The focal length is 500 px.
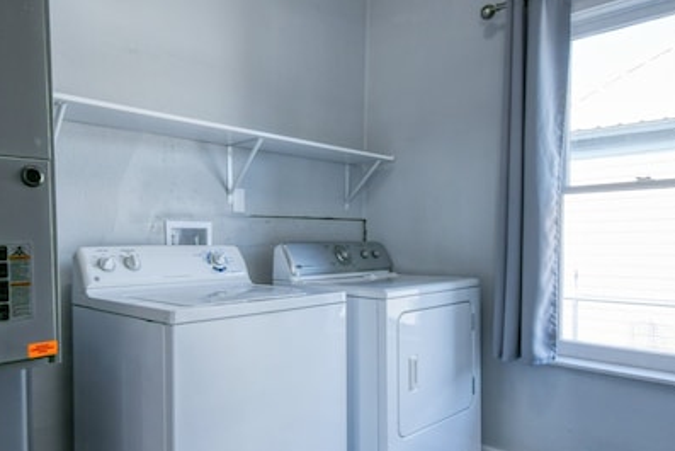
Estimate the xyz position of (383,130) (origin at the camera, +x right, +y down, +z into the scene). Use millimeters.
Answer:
(245, -539, 2944)

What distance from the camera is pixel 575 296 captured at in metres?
2.36

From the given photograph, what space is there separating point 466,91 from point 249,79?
1089 mm

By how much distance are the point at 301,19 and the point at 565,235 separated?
5.50ft

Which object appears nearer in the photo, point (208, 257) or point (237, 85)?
point (208, 257)

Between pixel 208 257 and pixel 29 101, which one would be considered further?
pixel 208 257

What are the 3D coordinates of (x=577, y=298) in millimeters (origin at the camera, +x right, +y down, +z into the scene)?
(1052, 334, 2353)

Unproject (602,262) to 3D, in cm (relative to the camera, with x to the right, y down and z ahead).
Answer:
(113, 17, 231)

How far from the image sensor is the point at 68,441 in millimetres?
1697

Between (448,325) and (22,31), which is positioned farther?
(448,325)

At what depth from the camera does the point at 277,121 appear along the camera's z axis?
2538 mm

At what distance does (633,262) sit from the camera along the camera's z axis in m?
2.23

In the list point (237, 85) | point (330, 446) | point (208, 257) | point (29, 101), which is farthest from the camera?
point (237, 85)

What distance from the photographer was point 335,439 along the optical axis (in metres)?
1.66

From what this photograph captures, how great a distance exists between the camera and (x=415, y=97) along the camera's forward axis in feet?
9.24

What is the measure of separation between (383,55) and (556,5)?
938 millimetres

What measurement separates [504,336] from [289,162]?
51.8 inches

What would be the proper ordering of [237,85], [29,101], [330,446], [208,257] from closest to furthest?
1. [29,101]
2. [330,446]
3. [208,257]
4. [237,85]

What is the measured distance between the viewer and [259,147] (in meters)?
2.22

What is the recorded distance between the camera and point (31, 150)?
95 centimetres

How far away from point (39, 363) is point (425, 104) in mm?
2306

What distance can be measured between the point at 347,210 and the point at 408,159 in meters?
0.44

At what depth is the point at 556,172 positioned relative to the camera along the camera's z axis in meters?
2.27
